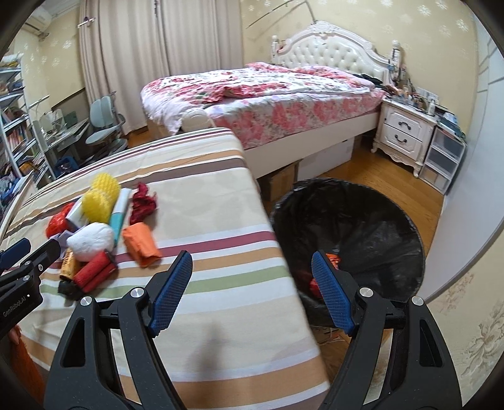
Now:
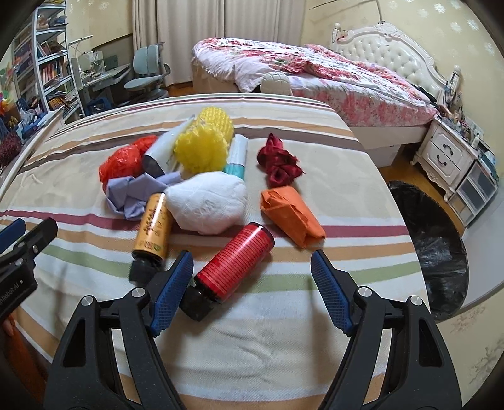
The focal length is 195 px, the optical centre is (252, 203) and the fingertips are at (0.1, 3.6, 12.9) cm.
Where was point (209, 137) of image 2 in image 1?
[94, 199]
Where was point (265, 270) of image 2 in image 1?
[111, 284]
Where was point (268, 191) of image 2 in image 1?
[125, 229]
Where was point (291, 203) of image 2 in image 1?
[131, 235]
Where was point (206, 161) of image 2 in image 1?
[98, 216]
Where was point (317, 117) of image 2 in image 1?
[204, 147]
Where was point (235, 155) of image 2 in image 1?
[117, 206]
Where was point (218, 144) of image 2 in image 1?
[101, 203]
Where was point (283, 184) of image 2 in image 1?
[135, 221]
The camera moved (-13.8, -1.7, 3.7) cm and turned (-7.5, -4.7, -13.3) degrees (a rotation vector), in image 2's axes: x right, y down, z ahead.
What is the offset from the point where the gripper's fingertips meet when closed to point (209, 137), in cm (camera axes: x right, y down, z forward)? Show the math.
Same point in image 1: (94, 199)
Lens distortion: too large to triangulate
Depth by eye: about 14.9 cm
Right of the camera: about -3.5 cm
Down from the camera: about -5.4 cm
Offset = (right, down, depth) - fingertips = (-3.5, -5.4, 14.9) - (0.1, 3.6, 12.9) = (-3.6, -9.0, 2.0) cm
Would closing now pinch that exact spot? no
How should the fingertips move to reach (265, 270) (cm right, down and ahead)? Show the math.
Same point in image 1: (111, 284)
Lens distortion: too large to triangulate
Depth by eye: about 12.5 cm
Right of the camera = (x - centre x) * depth / focal length = (265 - 252) * 12.5 / 195 = 0.8 cm
Down from the camera = (y - centre y) * depth / focal length = (270 - 203) * 12.5 / 195 = 4.3 cm
Offset = (right, down, depth) - fingertips = (0.8, 4.3, 12.5) - (0.1, 3.6, 12.9) = (0.7, 0.7, -0.4) cm
Would closing now pinch that exact spot? yes
